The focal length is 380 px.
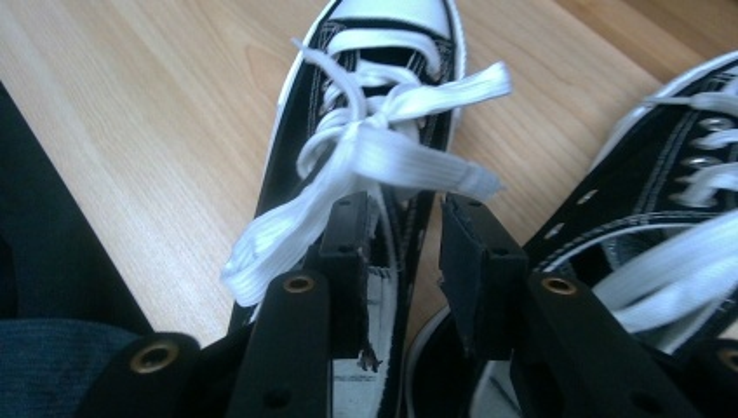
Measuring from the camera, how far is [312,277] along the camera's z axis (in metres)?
0.071

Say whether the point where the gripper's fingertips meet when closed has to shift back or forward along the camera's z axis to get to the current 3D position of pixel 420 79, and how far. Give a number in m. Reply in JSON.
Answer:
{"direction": "forward", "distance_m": 0.048}

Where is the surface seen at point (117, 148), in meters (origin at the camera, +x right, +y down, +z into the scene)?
(-0.139, -0.033, 0.208)

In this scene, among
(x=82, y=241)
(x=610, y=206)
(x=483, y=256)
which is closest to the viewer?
(x=483, y=256)

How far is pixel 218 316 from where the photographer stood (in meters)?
0.177

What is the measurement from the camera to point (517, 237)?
188 mm

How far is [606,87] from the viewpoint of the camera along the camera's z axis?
0.219 meters

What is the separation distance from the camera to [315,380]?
0.163 ft

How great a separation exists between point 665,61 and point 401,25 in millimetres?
163

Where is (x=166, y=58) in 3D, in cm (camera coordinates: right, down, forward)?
(-12.3, -9.2, 23.0)

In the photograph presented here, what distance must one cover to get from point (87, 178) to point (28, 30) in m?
0.120

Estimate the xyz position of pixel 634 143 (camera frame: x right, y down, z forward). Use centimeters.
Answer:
(11.6, -2.8, 16.4)

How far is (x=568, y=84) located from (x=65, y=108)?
293 millimetres

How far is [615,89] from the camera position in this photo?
0.219 metres

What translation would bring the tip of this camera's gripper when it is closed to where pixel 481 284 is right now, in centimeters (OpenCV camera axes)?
(1.3, 0.9, -3.8)

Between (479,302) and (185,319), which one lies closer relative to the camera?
(479,302)

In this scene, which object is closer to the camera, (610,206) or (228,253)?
(610,206)

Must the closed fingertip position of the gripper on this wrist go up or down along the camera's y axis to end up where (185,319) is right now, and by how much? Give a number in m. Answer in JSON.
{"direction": "down", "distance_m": 0.046}

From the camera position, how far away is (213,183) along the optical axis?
200 millimetres

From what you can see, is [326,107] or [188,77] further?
[188,77]

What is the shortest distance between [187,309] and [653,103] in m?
0.240

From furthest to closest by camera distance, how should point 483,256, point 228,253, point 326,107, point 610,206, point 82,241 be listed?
1. point 82,241
2. point 228,253
3. point 326,107
4. point 610,206
5. point 483,256

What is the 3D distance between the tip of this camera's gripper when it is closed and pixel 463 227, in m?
0.028

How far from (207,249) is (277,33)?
140 millimetres

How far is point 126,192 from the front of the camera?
0.199m

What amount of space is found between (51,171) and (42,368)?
0.106m

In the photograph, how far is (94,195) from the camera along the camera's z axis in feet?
0.652
